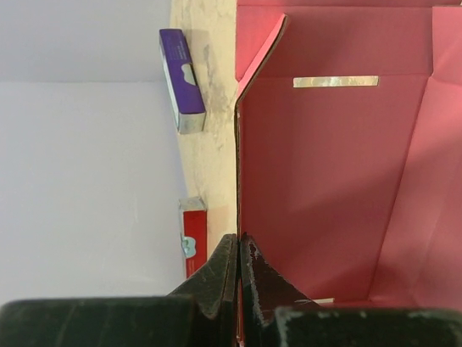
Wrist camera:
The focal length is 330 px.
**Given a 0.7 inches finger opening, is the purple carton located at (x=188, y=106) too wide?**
yes

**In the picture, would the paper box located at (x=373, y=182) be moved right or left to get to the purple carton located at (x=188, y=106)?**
left

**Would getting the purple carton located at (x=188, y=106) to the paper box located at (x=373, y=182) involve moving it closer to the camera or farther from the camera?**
closer

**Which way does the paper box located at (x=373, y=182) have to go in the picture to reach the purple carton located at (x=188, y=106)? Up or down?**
up

